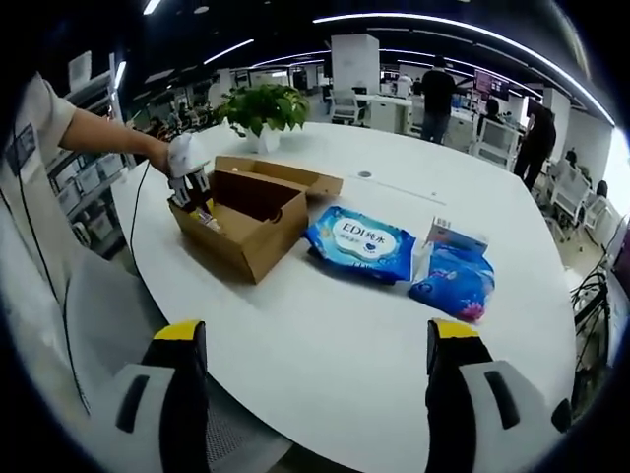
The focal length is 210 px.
If a photographer sorted just the potted plant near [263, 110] and the blue soft wipes pack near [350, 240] into near and far layers, would the potted plant go in the foreground or the background?
the background
Does `assert z(the potted plant) <= z(the blue soft wipes pack)` pass, with z the distance along the camera's optical axis?
no
